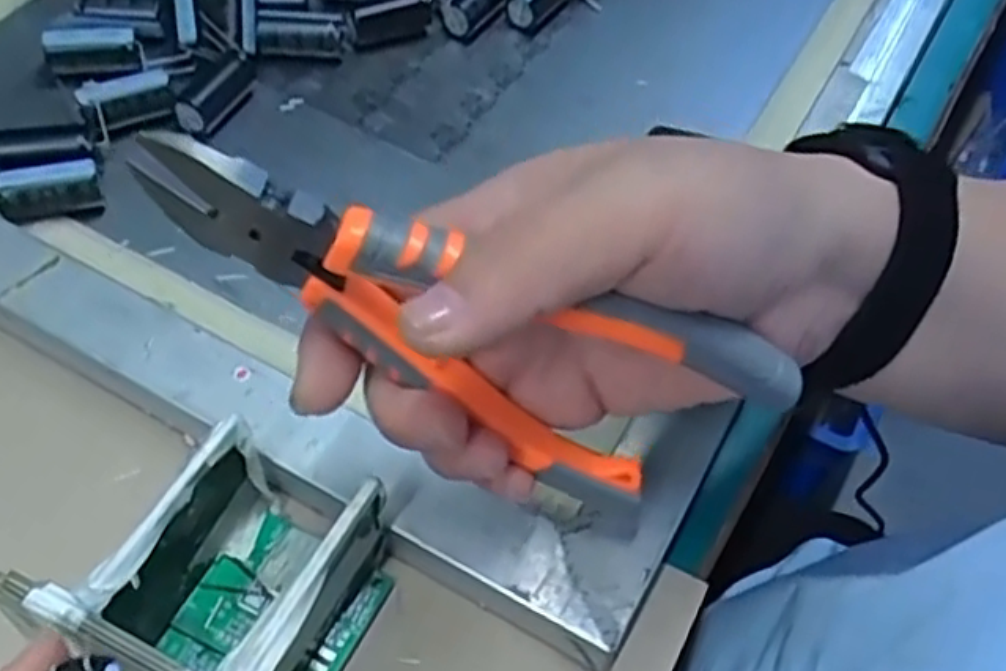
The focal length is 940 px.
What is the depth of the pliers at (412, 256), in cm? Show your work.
Edges: (127, 163), (799, 392)
Physical size across the view ≈ 16.9 cm
Apparent size = sqrt((799 - 127)^2 + (392 - 163)^2) = 710 px
Distance from the camera = focal length * physical size / apparent size = 940 * 16.9 / 710 = 22.4 cm
